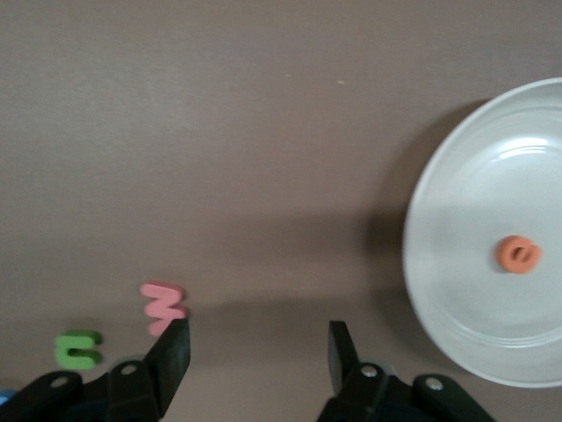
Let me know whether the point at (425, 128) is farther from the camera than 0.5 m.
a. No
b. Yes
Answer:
a. No
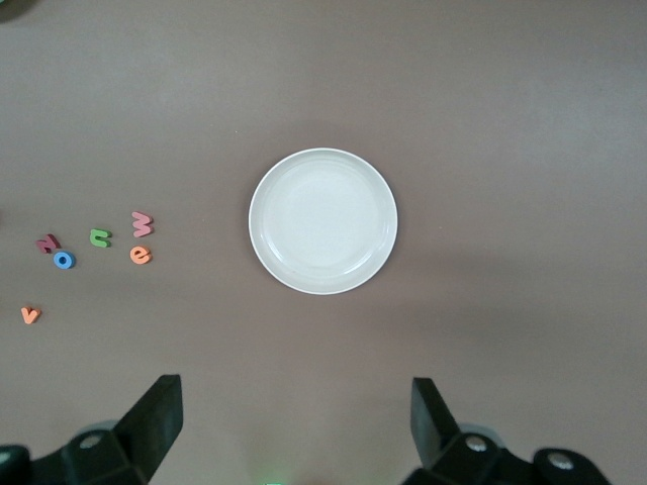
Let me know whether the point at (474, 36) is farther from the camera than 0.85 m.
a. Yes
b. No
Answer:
b. No
